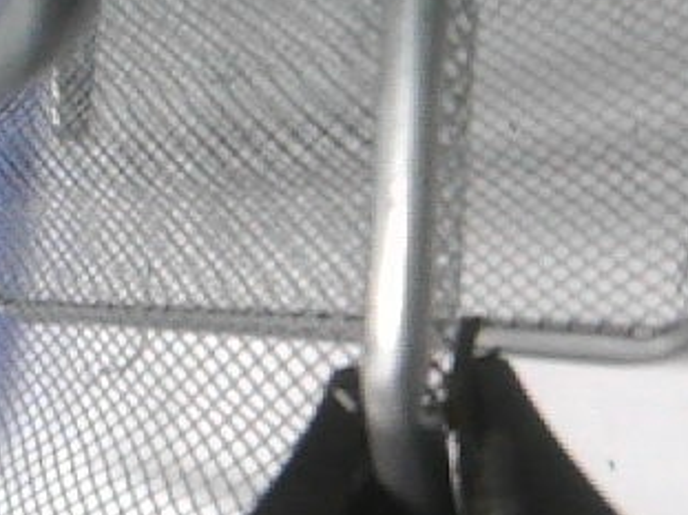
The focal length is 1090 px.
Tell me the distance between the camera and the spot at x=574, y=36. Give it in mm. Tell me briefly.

237 mm.

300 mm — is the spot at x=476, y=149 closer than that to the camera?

yep

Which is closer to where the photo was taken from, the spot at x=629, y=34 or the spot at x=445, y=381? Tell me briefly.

Pretty sure it's the spot at x=445, y=381.

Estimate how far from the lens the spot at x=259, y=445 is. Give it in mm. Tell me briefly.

289 mm or so.

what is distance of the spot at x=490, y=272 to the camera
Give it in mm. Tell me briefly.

The camera is 253 mm from the spot at x=490, y=272.

